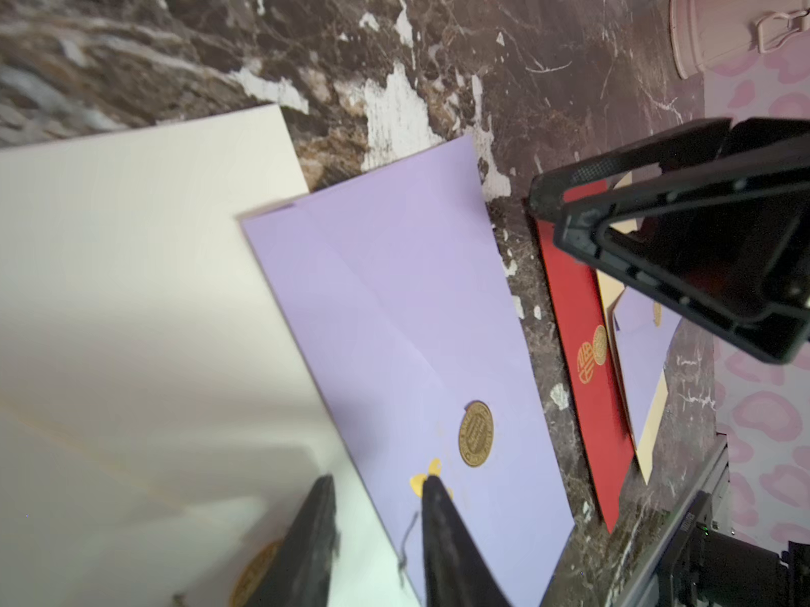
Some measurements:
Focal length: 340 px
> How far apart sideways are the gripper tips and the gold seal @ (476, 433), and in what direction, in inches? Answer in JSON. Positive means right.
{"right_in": 1.7}
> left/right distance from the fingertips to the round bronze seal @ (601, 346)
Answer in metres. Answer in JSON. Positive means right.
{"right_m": 0.155}
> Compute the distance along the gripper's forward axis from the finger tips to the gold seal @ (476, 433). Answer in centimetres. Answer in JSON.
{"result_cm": 4.8}
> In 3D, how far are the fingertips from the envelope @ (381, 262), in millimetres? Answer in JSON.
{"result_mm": 68}
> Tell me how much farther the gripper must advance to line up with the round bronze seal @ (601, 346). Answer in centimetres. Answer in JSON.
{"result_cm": 13.6}
